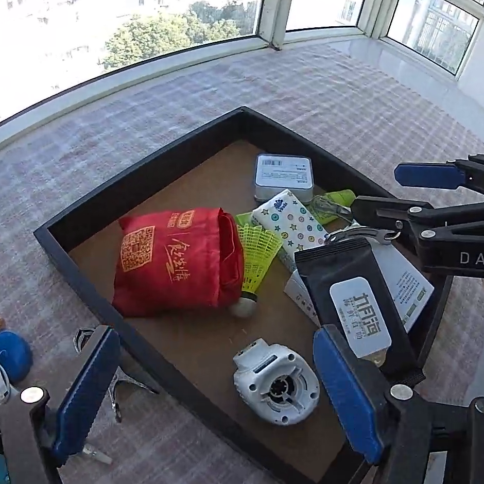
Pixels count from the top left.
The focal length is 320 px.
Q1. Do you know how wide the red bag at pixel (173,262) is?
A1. 11.3 centimeters

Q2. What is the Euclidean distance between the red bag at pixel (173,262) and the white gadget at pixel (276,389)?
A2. 12.9 centimeters

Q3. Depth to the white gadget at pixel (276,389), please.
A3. 22.1 centimeters

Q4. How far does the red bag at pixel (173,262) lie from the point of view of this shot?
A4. 25.2 centimeters

